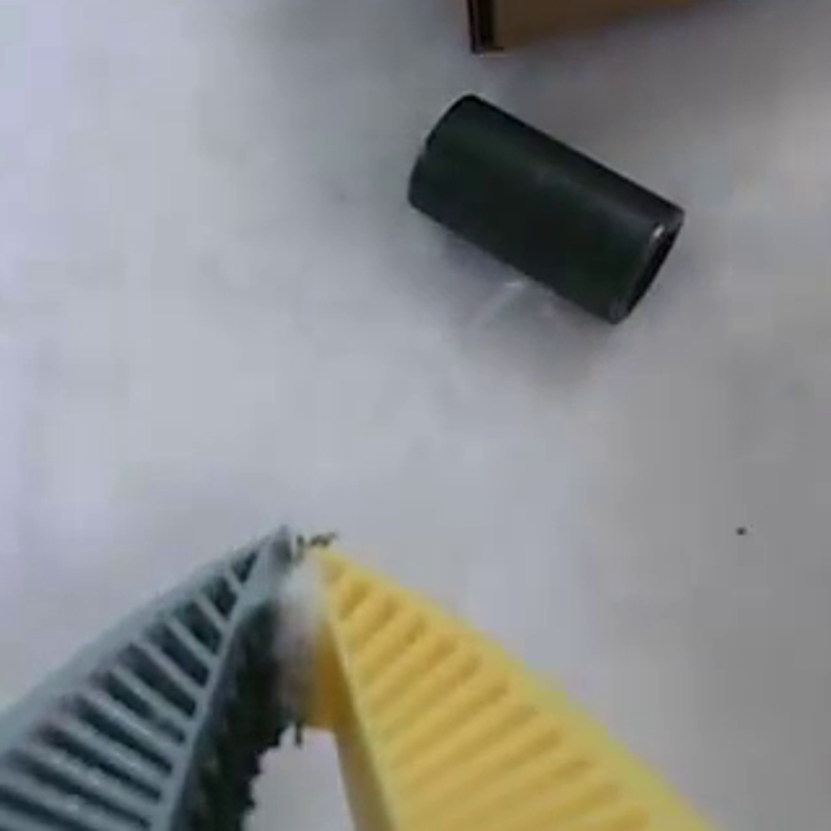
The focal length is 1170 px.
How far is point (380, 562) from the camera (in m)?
0.165
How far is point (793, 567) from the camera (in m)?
0.155
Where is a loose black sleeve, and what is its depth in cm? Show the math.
Location: (541, 209)
Endpoints: (427, 141), (654, 271)
Span in pixels = √((654 - 427)² + (271 - 141)²) = 262 px
Physical span ≈ 3.8 cm
Depth = focal length × physical span / span in pixels = 1170 × 3.8 / 262 = 17.0 cm
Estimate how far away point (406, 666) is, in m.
0.109
